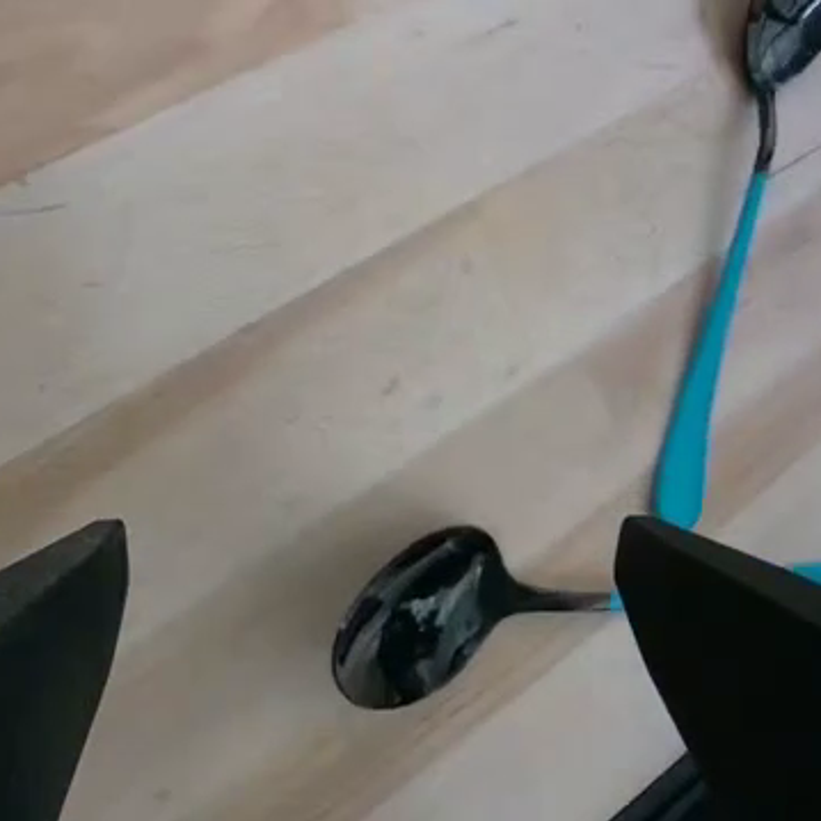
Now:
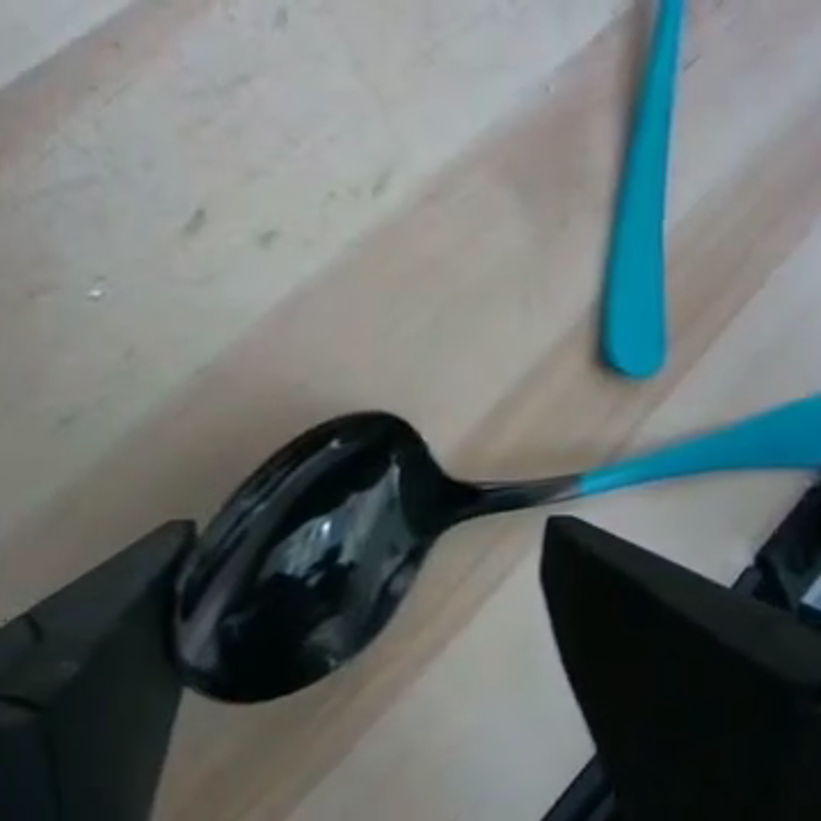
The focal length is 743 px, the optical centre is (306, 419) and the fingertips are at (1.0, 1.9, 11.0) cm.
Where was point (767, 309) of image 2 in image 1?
[788, 489]
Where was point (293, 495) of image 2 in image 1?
[418, 573]
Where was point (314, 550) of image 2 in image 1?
[423, 610]
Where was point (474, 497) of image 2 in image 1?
[528, 597]
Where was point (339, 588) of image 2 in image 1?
[433, 641]
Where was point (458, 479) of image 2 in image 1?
[520, 582]
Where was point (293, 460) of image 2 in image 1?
[423, 551]
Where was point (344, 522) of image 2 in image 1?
[442, 597]
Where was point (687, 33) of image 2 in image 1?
[745, 284]
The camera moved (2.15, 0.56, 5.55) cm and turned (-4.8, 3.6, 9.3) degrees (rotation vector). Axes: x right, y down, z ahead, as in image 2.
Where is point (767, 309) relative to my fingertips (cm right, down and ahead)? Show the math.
In image 1: (788, 489)
Lens distortion: small
Corrected for the turn = (788, 489) rotated by (4.8, -3.6, -9.3) degrees = (724, 353)
Shift in y = 353 − 309 = 44 px
Pixels from centre = 353 − 419 = -66 px
Depth = (focal length × move down − pixels from centre × move ahead) ÷ shift = (743 × 0.56 − (-66) × 5.55) ÷ 44 = (416.08 − (-366.3)) ÷ 44 = 782.38 ÷ 44 = 17.8 cm
Right of the camera ≈ 11.2 cm
Down from the camera ≈ -2.6 cm
Offset = (right, down, depth) − fingertips = (11.2, -2.6, 17.8) − (1.0, 1.9, 11.0) = (10.2, -4.5, 6.8) cm
Between the fingers? no
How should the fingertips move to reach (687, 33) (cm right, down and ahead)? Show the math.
In image 1: (745, 284)
Lens distortion: small
Corrected for the turn = (745, 284) rotated by (4.8, -3.6, -9.3) degrees = (661, 159)
Shift in y = 159 − 33 = 126 px
Pixels from centre = 159 − 419 = -260 px
Depth = (focal length × move down − pixels from centre × move ahead) ÷ shift = (743 × 0.56 − (-260) × 5.55) ÷ 126 = (416.08 − (-1443)) ÷ 126 = 1859.08 ÷ 126 = 14.8 cm
Right of the camera ≈ 7.7 cm
Down from the camera ≈ -7.8 cm
Offset = (right, down, depth) − fingertips = (7.7, -7.8, 14.8) − (1.0, 1.9, 11.0) = (6.7, -9.7, 3.8) cm
Between the fingers? no
